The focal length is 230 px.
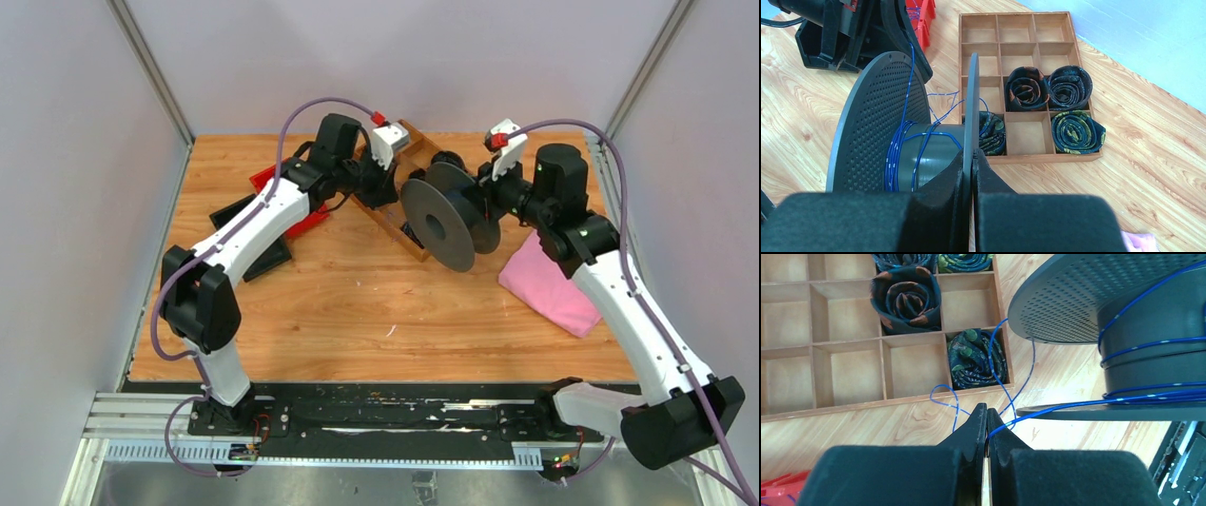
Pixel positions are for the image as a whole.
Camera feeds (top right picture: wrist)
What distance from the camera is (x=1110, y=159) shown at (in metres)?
0.449

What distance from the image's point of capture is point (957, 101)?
1.625 ft

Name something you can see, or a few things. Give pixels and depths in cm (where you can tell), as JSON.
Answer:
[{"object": "wooden compartment tray", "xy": [1044, 157], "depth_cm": 40.1}, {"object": "cable", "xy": [899, 152]}]

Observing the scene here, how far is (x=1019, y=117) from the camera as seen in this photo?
17.69 inches

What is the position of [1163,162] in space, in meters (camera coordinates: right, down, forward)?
(0.364, 0.076, 0.447)

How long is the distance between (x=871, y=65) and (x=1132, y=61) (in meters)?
0.569

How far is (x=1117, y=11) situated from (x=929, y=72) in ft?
1.395

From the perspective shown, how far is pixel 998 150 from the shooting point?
0.408 meters

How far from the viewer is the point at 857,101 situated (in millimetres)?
123

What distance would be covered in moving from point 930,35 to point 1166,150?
1.918 ft

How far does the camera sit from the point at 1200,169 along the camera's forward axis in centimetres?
44.2

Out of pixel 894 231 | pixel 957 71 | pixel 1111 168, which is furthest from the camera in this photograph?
pixel 957 71

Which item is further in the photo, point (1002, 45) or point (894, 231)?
point (1002, 45)

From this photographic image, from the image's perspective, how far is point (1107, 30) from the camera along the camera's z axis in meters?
0.499

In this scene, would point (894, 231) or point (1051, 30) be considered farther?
point (1051, 30)

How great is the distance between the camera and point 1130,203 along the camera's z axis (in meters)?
0.419

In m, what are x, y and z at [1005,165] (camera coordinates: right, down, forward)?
(0.048, 0.079, 0.444)

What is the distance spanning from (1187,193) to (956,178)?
0.534m
